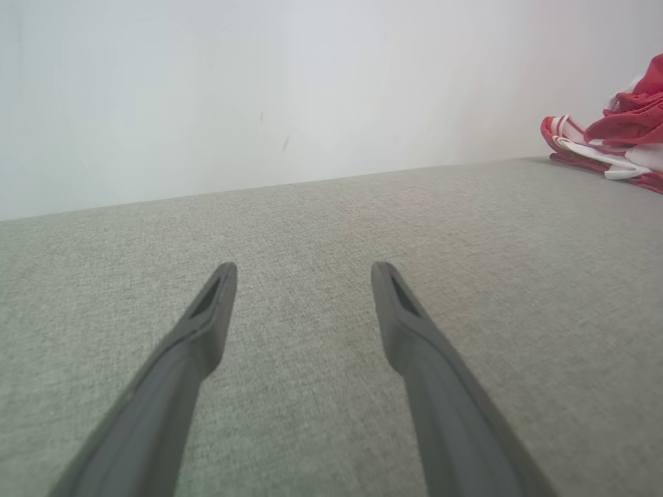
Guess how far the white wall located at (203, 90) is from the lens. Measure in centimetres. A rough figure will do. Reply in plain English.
41cm, roughly.
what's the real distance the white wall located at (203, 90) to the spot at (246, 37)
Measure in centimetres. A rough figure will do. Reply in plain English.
Best guess: 8cm.
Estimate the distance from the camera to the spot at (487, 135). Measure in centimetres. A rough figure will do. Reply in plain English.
The depth is 67cm.
